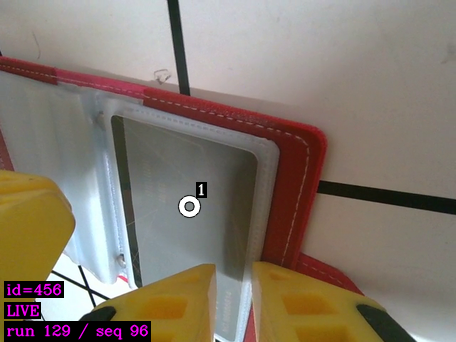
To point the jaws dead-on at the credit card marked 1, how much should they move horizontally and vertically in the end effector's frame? Left 0.015 meters and up 0.021 meters.
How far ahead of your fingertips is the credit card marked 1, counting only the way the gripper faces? 0.011 meters.
